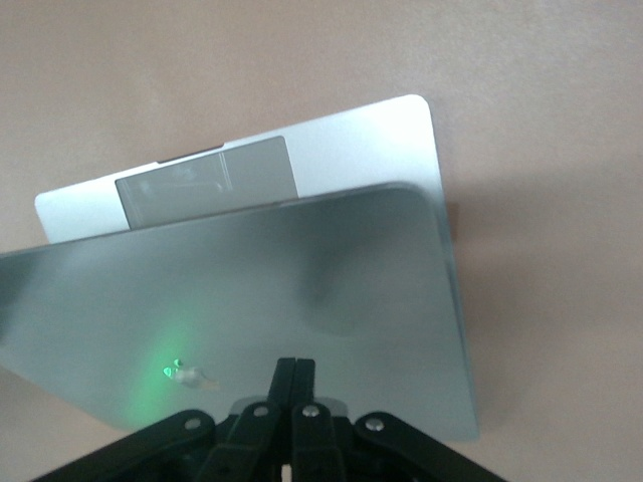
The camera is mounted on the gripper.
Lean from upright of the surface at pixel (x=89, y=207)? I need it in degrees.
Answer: 90°
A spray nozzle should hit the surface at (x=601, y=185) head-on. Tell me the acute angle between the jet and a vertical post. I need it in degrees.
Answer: 0°
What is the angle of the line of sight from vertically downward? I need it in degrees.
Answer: 21°
